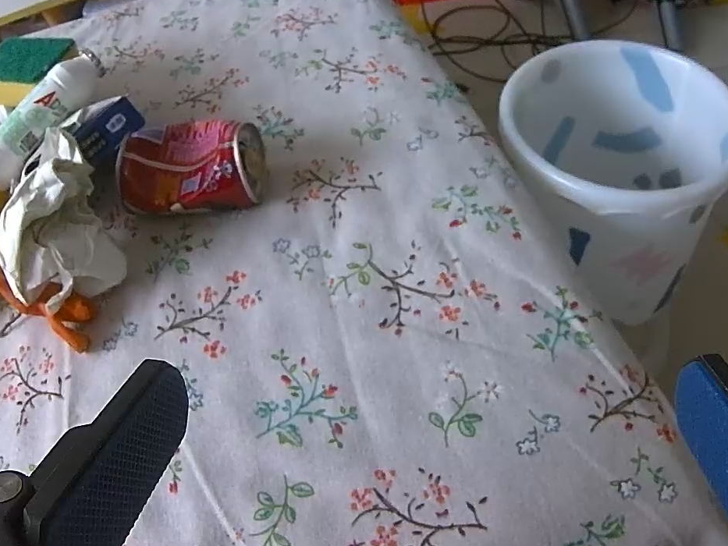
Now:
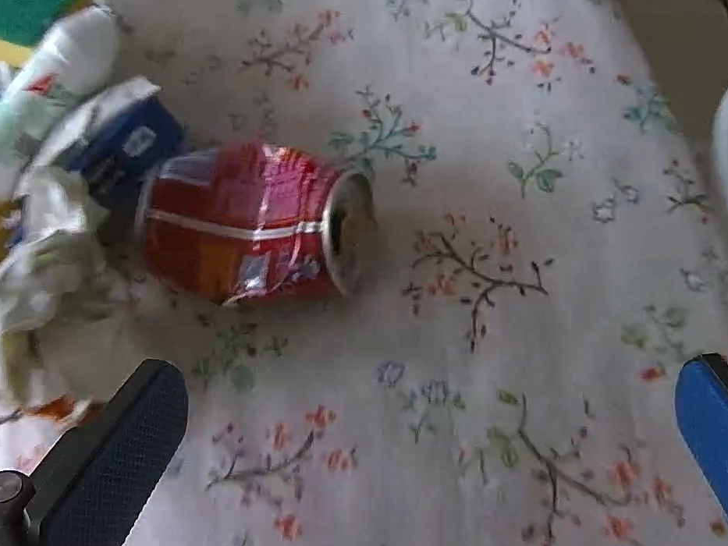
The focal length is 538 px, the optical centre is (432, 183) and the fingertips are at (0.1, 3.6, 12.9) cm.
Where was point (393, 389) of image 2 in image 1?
[284, 253]
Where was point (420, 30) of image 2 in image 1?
[292, 72]
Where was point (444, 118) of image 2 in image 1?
[309, 113]
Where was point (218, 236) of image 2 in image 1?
[168, 171]
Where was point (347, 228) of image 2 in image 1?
[249, 158]
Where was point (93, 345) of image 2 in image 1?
[80, 237]
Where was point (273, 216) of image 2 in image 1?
[202, 154]
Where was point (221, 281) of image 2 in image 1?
[170, 195]
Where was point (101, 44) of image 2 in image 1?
[87, 77]
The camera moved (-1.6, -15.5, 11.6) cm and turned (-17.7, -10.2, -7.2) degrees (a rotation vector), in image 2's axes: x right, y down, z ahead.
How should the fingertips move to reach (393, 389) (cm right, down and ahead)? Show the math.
Match in image 1: (284, 253)
Lens distortion: small
Corrected for the turn = (284, 253) rotated by (17.7, 10.2, 7.2) degrees = (386, 73)
Disparity in y = 73 - 389 = -316 px
Pixels from centre = 73 - 183 = -110 px
Depth = (focal length * move down - pixels from centre * move ahead) / disparity = (538 * (-15.5) - (-110) * 11.6) / (-316) = (-8339 - (-1276)) / (-316) = -7063 / (-316) = 22.4 cm
Right of the camera ≈ -1.7 cm
Down from the camera ≈ 9.0 cm
From the fingertips = (right, down, depth) - fingertips = (-1.7, 9.0, 22.4) - (0.1, 3.6, 12.9) = (-1.8, 5.4, 9.5) cm
Between the fingers? no
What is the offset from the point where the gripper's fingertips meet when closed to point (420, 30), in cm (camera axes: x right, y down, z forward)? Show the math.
Match in image 1: (292, 72)
Lens distortion: small
Corrected for the turn = (292, 72) rotated by (17.7, 10.2, 7.2) degrees = (408, -126)
Disparity in y = -126 - 30 = -156 px
Pixels from centre = -126 - 183 = -309 px
Depth = (focal length * move down - pixels from centre * move ahead) / disparity = (538 * (-15.5) - (-309) * 11.6) / (-156) = (-8339 - (-3584.4)) / (-156) = -4754.6 / (-156) = 30.5 cm
Right of the camera ≈ -0.7 cm
Down from the camera ≈ -8.9 cm
From the fingertips = (right, down, depth) - fingertips = (-0.7, -8.9, 30.5) - (0.1, 3.6, 12.9) = (-0.8, -12.5, 17.6) cm
Between the fingers? no
